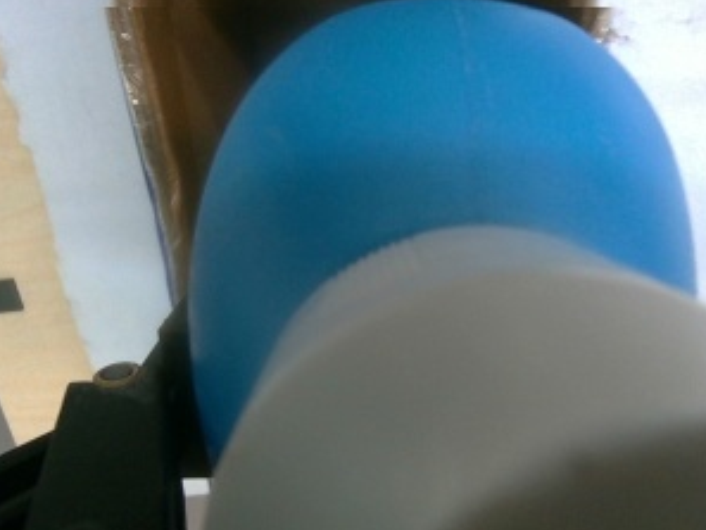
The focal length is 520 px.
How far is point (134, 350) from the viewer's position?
32.7cm

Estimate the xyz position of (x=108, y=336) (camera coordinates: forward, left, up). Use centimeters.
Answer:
(32.5, 15.6, -4.5)

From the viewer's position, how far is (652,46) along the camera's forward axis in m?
0.257

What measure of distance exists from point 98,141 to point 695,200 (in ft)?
1.088

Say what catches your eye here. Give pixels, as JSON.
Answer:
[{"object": "box", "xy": [165, 93]}, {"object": "blue bottle", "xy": [438, 179]}]

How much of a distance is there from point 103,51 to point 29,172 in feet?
0.286

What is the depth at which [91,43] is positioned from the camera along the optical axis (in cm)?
26.6

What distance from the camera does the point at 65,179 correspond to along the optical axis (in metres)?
0.292

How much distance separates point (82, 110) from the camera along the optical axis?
0.914 ft

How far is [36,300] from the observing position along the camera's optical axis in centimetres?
32.5

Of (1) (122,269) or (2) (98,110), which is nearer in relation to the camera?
(2) (98,110)

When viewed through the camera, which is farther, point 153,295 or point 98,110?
point 153,295

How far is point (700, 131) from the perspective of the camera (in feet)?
0.891

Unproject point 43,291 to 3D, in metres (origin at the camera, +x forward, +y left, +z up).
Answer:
(0.323, 0.196, -0.017)

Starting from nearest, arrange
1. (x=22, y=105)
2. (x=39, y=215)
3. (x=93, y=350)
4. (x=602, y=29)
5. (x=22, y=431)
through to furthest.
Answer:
(x=602, y=29) < (x=22, y=105) < (x=39, y=215) < (x=93, y=350) < (x=22, y=431)

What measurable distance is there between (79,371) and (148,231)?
0.384 ft

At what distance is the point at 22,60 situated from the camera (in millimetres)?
269

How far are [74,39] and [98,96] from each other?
3.0 cm
